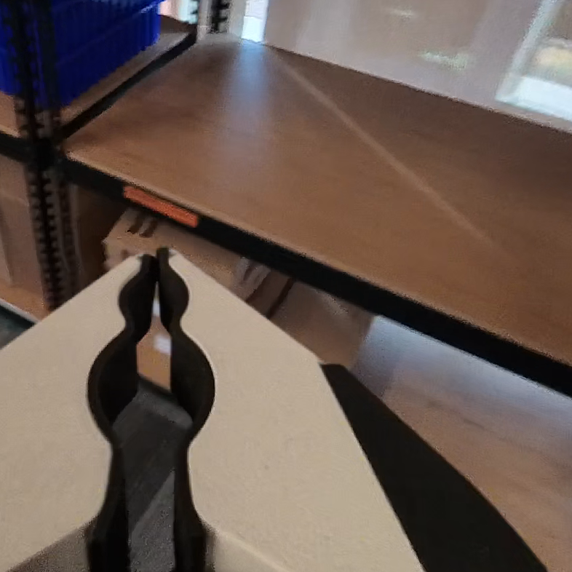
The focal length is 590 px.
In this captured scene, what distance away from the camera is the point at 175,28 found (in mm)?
1389

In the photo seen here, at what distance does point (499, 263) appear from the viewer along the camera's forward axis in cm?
98.7

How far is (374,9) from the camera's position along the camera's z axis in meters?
1.284

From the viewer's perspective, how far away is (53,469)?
72 mm

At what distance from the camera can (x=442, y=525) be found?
75mm

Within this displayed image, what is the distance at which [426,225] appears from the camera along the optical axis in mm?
1022

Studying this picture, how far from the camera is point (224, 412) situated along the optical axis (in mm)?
86
